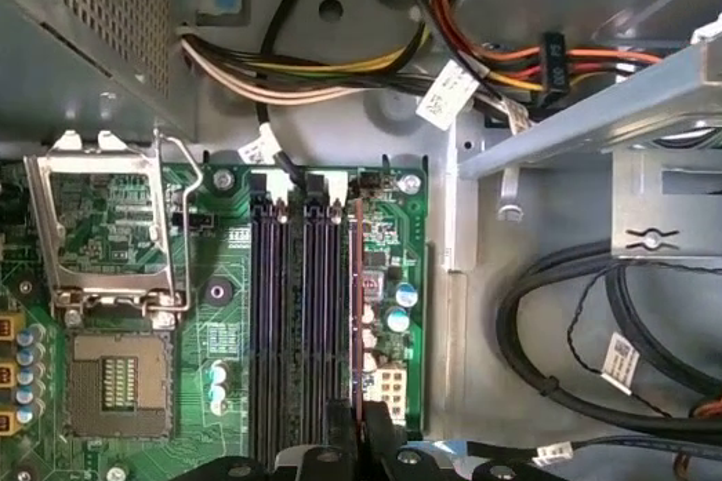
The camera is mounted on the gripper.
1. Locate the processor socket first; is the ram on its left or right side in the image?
right
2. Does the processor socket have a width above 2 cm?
yes
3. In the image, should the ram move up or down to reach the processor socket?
down
